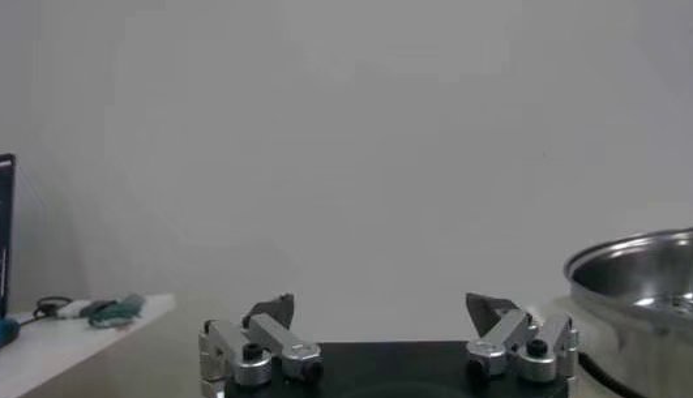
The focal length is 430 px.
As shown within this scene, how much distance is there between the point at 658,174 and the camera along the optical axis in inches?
24.16

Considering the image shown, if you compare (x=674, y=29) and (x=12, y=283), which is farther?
(x=12, y=283)

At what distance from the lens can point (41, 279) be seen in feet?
2.596

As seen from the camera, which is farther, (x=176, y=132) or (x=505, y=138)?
(x=176, y=132)

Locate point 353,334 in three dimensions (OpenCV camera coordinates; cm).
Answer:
(1.1, 22.4, 70.8)

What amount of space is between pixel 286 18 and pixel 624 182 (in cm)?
57.3

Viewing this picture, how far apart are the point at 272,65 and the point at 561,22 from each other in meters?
0.444

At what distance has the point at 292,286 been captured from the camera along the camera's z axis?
28.21 inches

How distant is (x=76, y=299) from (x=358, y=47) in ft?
2.184

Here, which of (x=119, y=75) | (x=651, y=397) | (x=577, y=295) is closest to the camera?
(x=651, y=397)

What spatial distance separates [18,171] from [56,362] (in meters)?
0.524

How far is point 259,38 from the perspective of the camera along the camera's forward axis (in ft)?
2.294

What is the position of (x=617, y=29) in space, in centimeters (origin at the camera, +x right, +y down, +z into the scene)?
(39.4, -24.5, 61.3)

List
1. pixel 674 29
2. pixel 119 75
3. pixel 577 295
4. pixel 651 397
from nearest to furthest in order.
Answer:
pixel 651 397 → pixel 577 295 → pixel 674 29 → pixel 119 75

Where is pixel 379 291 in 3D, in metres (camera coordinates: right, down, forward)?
(0.053, 0.150, 0.695)

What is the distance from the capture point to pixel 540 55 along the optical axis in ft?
2.071

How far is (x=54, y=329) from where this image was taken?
528 millimetres

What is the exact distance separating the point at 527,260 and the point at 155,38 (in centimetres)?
70.5

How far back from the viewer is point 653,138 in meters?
0.612

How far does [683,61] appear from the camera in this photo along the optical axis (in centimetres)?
60.1

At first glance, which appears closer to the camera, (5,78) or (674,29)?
(674,29)

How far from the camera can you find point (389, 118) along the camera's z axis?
2.206ft

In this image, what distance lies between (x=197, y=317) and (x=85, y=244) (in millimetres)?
244
